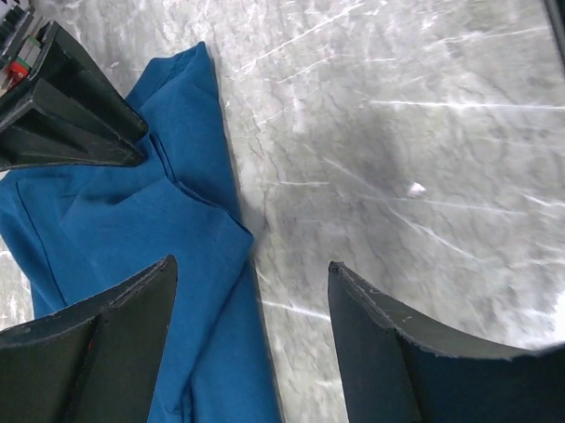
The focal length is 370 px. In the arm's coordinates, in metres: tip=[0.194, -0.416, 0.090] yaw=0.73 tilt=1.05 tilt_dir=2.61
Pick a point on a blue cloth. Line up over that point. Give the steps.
Blue cloth: pixel (82, 227)
Going straight down, the gripper lands at: (316, 266)
Offset right in the picture: about -0.168 m
Offset up in the picture: about 0.025 m
Picture right, in the arm's axes = (cos(yaw), sin(yaw)) = (cos(0.73), sin(0.73)) = (0.745, 0.667)
Picture up, in the arm's axes = (-sin(yaw), cos(yaw)) = (-0.667, 0.745)
Move = offset right * picture right + offset up * picture up = -0.168 * (0.745, 0.667) + 0.025 * (-0.667, 0.745) = (-0.142, -0.093) m
New position = tip + move = (0.194, -0.416) + (-0.142, -0.093) = (0.052, -0.509) m
Length of the move = sqrt((-0.142)^2 + (-0.093)^2) = 0.170 m
Lined up to begin with (within 0.02 m)? 0.170 >= 0.02, so no
